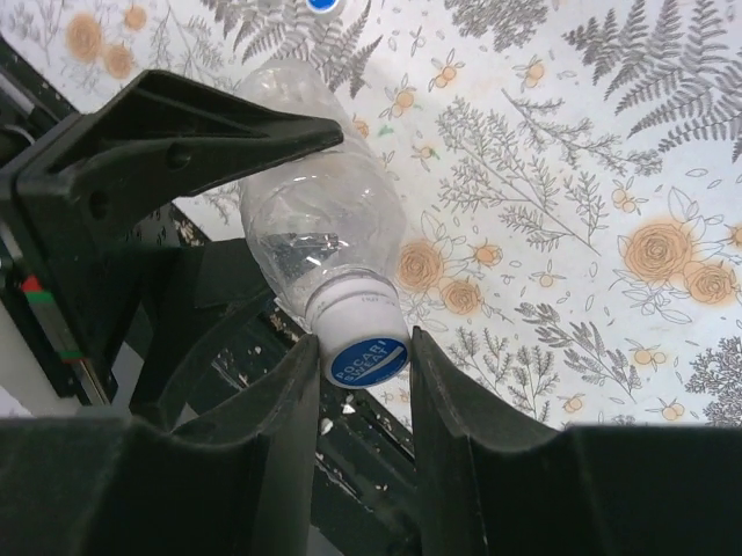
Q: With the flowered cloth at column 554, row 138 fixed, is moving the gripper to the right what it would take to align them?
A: yep
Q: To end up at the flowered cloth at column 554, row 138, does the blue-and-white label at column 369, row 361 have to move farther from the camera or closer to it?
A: farther
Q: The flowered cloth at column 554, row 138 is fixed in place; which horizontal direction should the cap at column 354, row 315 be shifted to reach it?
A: right
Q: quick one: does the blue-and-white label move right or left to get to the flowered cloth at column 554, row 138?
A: right
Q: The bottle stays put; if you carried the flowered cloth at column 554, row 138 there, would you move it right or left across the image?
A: left
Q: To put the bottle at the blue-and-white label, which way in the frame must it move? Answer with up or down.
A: down
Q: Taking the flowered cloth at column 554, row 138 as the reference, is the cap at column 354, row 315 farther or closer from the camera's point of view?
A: closer
